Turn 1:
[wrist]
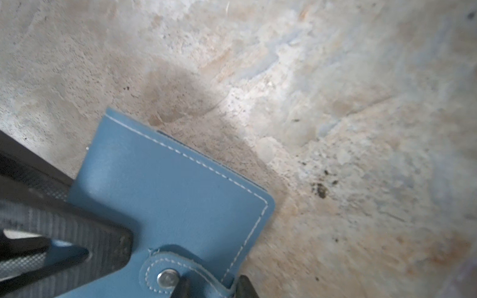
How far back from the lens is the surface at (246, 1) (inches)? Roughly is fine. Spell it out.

Four inches

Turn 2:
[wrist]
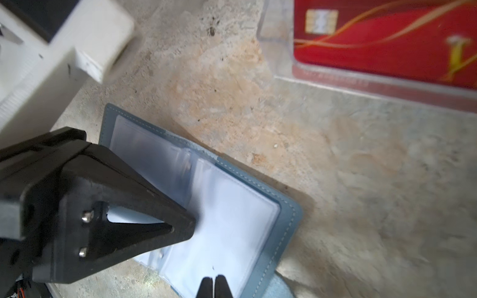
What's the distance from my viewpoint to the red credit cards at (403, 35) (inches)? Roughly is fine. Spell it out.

Three inches

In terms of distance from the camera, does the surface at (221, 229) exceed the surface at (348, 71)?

Yes

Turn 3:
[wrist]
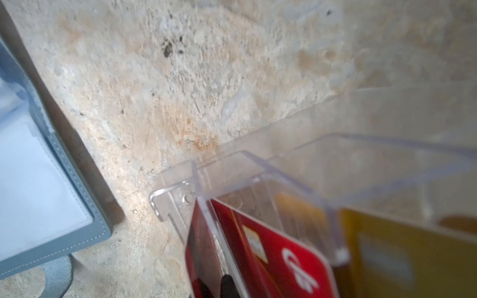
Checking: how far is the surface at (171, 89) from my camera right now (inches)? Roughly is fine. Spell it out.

Four inches

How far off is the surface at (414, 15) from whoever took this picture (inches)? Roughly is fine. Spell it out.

Four inches

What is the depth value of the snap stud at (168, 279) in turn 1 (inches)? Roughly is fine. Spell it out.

Three inches

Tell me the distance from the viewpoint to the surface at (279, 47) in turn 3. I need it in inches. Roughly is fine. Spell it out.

Four inches

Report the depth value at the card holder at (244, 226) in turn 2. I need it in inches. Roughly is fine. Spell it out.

Five inches

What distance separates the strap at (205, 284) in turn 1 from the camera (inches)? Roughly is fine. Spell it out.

Three inches

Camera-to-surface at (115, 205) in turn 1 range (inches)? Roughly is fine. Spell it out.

Three inches

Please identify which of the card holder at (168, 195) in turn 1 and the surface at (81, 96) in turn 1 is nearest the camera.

The card holder at (168, 195) in turn 1

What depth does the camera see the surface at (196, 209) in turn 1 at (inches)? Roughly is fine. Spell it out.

Three inches

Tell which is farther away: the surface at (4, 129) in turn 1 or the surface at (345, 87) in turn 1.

The surface at (4, 129) in turn 1

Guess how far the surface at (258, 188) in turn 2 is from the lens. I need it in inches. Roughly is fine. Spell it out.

Five inches

